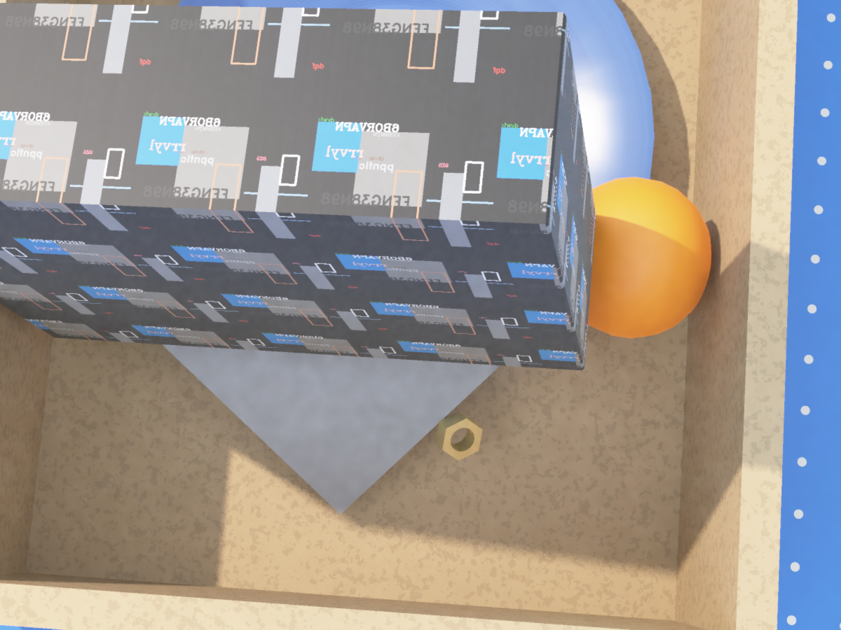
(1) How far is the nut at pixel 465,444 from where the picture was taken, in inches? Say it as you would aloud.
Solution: Twenty-three inches.
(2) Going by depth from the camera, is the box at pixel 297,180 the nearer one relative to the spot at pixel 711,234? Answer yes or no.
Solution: Yes.
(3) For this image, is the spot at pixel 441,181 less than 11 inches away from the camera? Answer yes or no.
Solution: No.
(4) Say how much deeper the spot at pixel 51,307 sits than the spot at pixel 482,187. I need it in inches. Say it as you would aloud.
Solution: Six inches.
